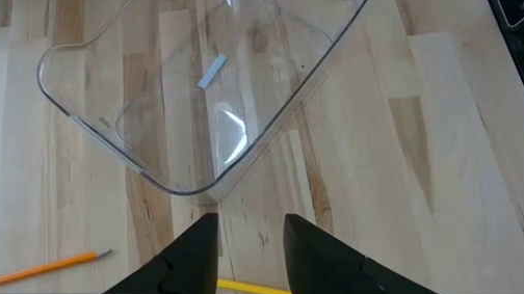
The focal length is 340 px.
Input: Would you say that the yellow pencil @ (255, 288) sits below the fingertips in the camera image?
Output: Yep
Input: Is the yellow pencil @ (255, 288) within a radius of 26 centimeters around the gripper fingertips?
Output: Yep
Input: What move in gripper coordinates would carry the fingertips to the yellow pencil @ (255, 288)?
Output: Right: 1.5 centimeters, down: 14.3 centimeters and forward: 14.8 centimeters
